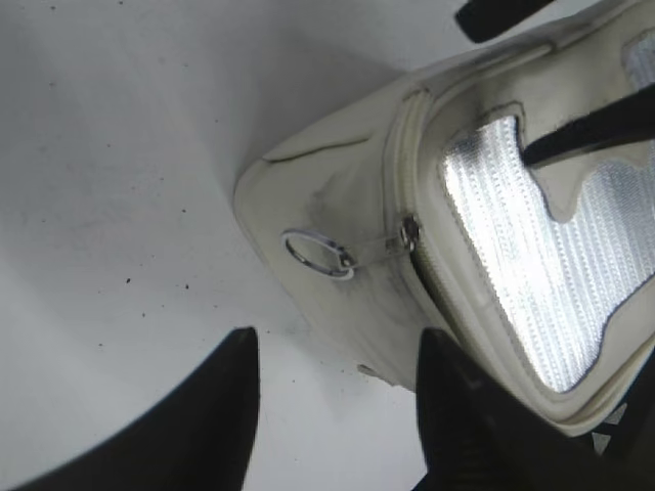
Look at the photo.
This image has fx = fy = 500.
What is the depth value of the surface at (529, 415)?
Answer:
About 8 centimetres.
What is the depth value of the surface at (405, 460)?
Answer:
About 32 centimetres.
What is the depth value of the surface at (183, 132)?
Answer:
About 26 centimetres.
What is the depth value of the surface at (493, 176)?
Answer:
About 18 centimetres.
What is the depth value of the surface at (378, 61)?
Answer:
About 33 centimetres.
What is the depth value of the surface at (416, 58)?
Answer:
About 34 centimetres.
